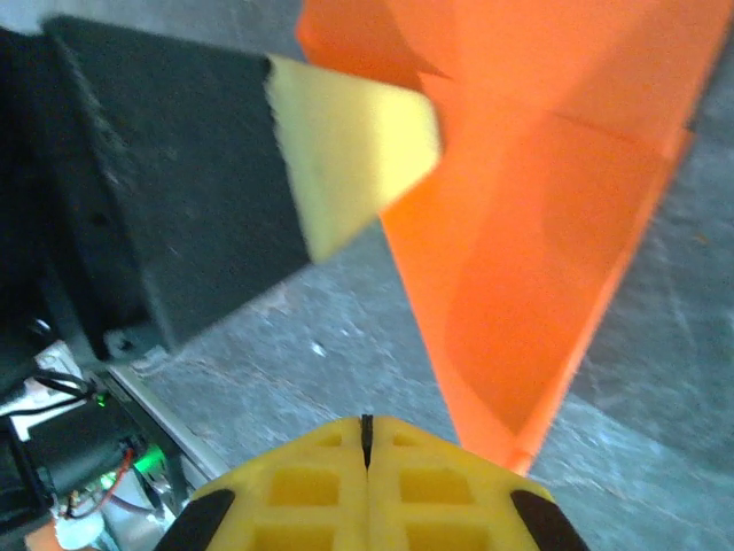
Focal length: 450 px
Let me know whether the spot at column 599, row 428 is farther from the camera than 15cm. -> no
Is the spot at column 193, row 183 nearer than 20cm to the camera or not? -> yes
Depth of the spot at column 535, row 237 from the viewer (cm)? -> 9.1cm
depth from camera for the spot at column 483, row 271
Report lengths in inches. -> 4.0in
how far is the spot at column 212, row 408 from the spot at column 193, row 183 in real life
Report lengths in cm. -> 20.2cm
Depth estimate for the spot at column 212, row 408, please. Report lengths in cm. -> 24.7cm
